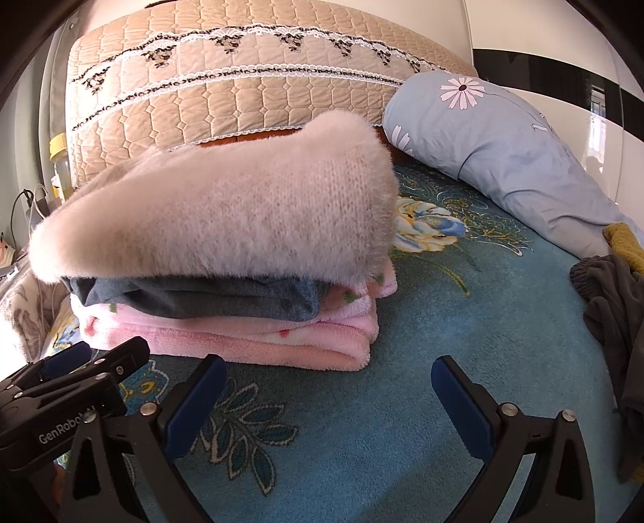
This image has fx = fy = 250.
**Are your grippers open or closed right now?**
The grippers I can see look open, with their jaws spread apart.

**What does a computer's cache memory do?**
It keeps frequently used data close to the processor so that it can be reached faster.

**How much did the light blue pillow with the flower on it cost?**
I can't tell its price.

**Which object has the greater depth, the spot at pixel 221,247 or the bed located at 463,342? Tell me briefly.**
That would be the bed located at 463,342.

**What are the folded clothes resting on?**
They are resting on a bed with a blue-green, flower-patterned cover.

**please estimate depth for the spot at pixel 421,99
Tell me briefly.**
Somewhere near 51.5cm.

